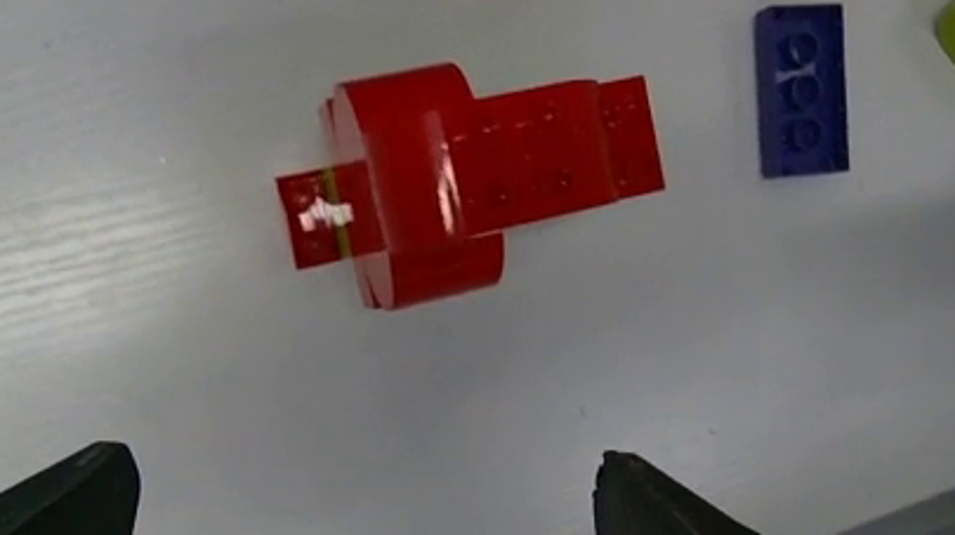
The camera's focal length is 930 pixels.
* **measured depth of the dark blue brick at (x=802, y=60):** 0.35 meters
